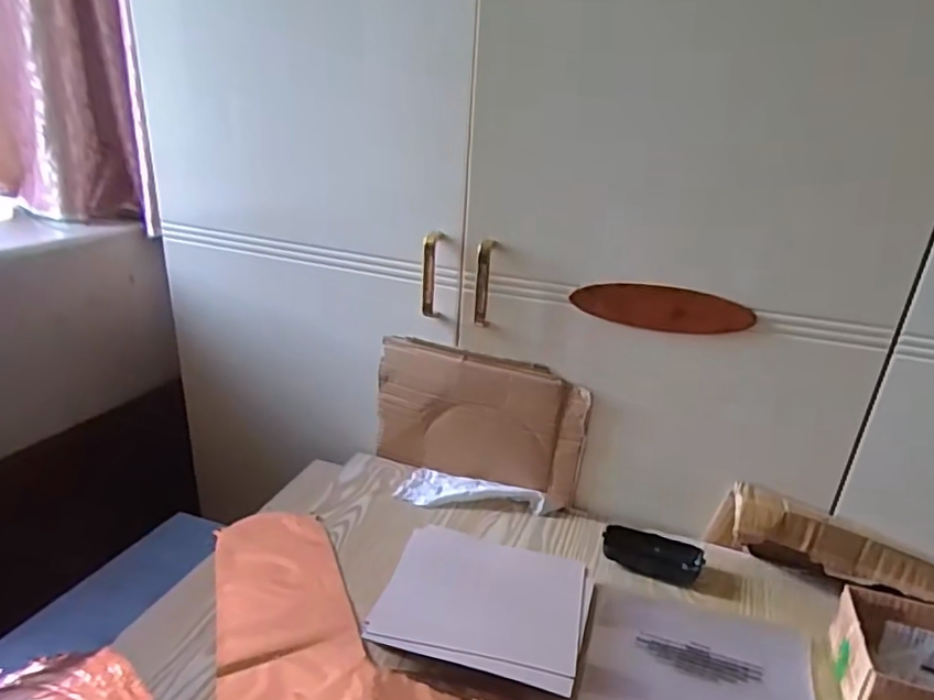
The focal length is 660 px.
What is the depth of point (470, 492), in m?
0.832
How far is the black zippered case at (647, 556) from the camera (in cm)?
74.3
